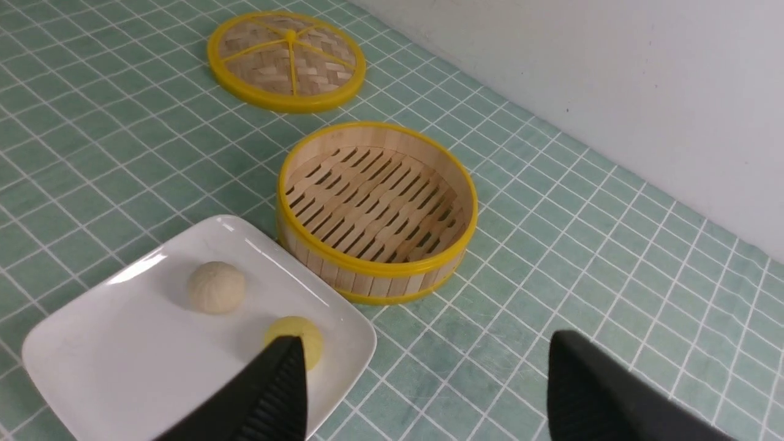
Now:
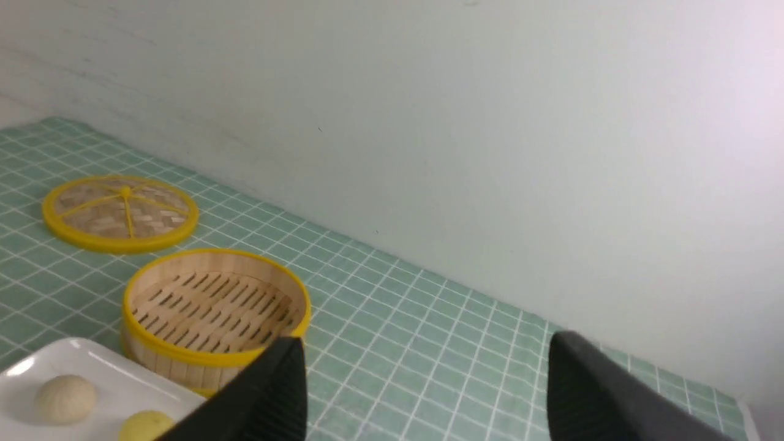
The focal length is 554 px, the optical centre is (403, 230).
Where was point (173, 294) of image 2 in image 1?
[331, 171]
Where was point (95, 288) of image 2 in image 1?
[255, 152]
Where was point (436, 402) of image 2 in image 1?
[610, 349]
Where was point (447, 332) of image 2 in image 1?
[636, 256]
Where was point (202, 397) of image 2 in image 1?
[351, 304]
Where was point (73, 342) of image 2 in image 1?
[227, 225]
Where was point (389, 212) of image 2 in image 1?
[589, 90]
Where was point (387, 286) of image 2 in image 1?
[569, 184]
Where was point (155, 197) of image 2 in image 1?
[322, 44]
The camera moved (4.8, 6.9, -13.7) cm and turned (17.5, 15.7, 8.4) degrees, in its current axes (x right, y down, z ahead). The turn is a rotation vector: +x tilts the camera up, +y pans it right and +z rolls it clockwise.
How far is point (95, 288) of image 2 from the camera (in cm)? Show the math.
In image 1: (255, 152)
Lens distortion: small
Without the rotation = (255, 152) rotated by (-17.5, -15.7, -8.4) degrees = (73, 362)
Parallax in y = 362 - 288 = 74 px
Pixels from centre = 362 - 230 = 132 px
Depth = (focal length * move down - pixels from centre * move ahead) / parallax = (554 * 6.9 - 132 * (-13.7)) / 74 = (3822.6 - (-1808.4)) / 74 = 5631 / 74 = 76.1 cm
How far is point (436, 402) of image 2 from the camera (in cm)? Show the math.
In image 1: (610, 349)
Lens distortion: small
Without the rotation = (610, 349) rotated by (-17.5, -15.7, -8.4) degrees = (490, 506)
Parallax in y = 506 - 402 = 104 px
Pixels from centre = 506 - 230 = 276 px
Depth = (focal length * move down - pixels from centre * move ahead) / parallax = (554 * 6.9 - 276 * (-13.7)) / 104 = (3822.6 - (-3781.2)) / 104 = 7603.8 / 104 = 73.1 cm
